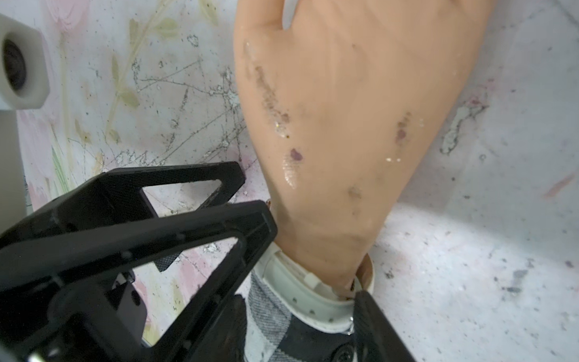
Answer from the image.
Range to the spot at 335,241?
A: 0.109 meters
B: 0.215 meters
Answer: A: 0.109 meters
Range to the spot at 473,73?
A: 0.099 meters
B: 0.402 meters
C: 0.200 meters
Answer: A: 0.099 meters
Range to the spot at 564,333?
A: 0.109 meters
B: 0.176 meters
Answer: A: 0.109 meters
Range to the spot at 518,179?
A: 0.056 meters
B: 0.102 meters
Answer: B: 0.102 meters
Range to the spot at 55,112?
A: 0.210 meters
B: 0.511 meters
C: 0.796 meters
D: 0.328 meters
Answer: D: 0.328 meters
